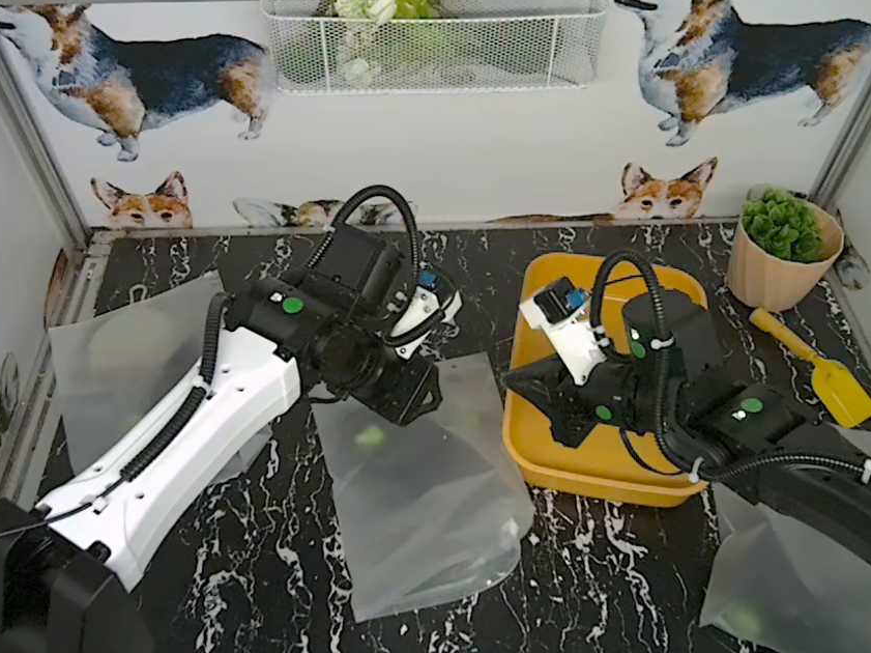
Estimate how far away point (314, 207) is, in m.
1.26
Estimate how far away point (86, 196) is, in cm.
122.7
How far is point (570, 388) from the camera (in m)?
0.70
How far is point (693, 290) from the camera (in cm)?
107.0
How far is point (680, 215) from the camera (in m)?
1.28
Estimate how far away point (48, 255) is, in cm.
120.3
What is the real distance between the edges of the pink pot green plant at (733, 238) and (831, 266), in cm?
13.1
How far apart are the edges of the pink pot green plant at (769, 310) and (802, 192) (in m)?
0.17
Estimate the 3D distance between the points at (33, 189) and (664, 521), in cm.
99.5
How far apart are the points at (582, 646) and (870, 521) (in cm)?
41.9
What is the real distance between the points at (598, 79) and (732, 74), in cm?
26.1
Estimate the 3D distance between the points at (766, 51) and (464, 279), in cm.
52.6
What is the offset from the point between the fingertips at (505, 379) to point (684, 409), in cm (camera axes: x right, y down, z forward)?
12.1, 0.4, -18.3
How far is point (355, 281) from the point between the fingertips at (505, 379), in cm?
24.4
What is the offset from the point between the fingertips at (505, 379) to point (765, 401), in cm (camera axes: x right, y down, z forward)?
18.0, -0.4, -19.6
